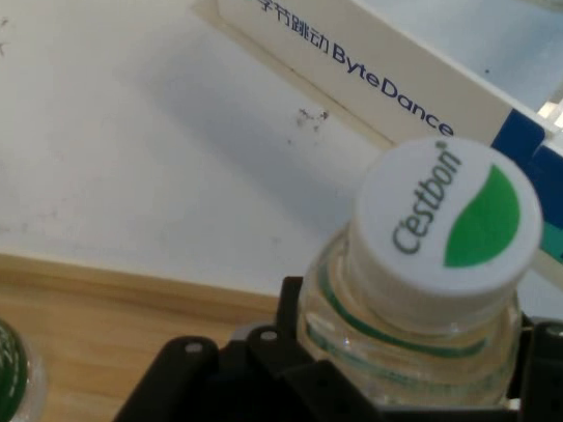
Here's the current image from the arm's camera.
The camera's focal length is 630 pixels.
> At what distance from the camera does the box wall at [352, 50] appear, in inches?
roughly 12.2 inches
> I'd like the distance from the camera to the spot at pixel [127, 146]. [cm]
roughly 35.1 centimeters
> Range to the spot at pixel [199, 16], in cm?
roughly 38.6 centimeters
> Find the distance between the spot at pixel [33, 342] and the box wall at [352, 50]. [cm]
roughly 21.1 centimeters
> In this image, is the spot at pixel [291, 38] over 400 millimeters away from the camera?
no
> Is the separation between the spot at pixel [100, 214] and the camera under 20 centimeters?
no
